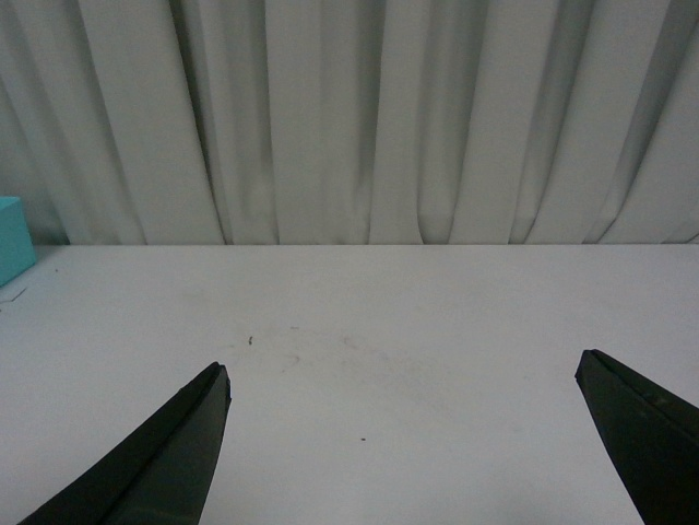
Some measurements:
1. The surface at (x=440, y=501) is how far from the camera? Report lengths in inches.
Close to 13.3 inches.
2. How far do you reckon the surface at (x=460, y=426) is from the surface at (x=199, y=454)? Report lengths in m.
~0.356 meters
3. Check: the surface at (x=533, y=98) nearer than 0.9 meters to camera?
yes
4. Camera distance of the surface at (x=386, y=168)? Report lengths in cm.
About 58.9 centimeters from the camera.
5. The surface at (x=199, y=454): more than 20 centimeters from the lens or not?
no
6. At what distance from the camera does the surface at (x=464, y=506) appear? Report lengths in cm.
The surface at (x=464, y=506) sits about 33.3 centimeters away.
